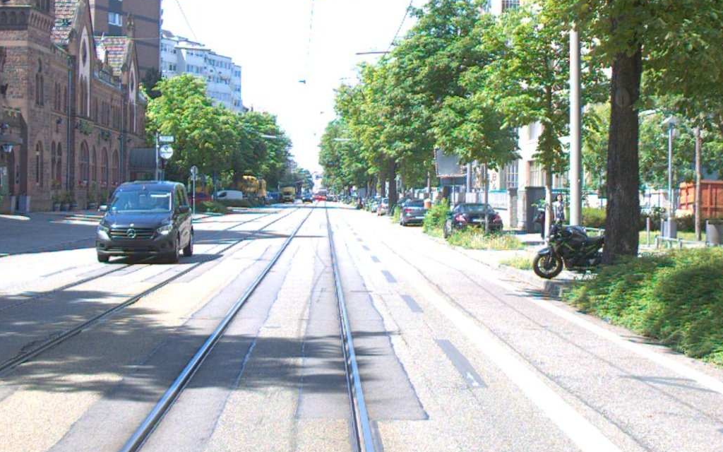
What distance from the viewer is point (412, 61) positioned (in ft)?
156

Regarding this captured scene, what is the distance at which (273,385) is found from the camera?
30.9 ft

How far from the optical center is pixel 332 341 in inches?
487

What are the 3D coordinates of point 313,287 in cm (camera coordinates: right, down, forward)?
(-84, 101, 1986)

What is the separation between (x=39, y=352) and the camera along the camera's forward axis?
11275 millimetres

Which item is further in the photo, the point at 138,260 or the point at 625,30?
the point at 138,260

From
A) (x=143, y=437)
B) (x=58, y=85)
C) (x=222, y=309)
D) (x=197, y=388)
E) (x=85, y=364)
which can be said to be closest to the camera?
(x=143, y=437)

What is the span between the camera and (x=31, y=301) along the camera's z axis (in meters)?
16.8

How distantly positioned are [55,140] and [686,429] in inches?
2282

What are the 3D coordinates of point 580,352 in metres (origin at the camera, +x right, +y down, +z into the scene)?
(2.29, 1.25, 12.01)

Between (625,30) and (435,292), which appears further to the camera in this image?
(435,292)

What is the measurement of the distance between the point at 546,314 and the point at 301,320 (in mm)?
3949

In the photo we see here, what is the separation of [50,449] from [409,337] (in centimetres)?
638

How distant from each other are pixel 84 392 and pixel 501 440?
3.45 meters

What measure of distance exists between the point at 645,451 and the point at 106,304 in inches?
415

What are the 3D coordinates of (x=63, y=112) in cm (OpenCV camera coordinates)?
(-1681, -607, 6393)

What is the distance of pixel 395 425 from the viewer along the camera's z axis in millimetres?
7871

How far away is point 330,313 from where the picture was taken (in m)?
15.5

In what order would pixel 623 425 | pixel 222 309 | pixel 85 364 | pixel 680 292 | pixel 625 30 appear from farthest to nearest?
1. pixel 625 30
2. pixel 222 309
3. pixel 680 292
4. pixel 85 364
5. pixel 623 425

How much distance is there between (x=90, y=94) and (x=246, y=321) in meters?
58.1

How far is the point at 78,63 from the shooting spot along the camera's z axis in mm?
65648

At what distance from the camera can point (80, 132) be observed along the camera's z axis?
66751 mm

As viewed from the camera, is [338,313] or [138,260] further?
[138,260]
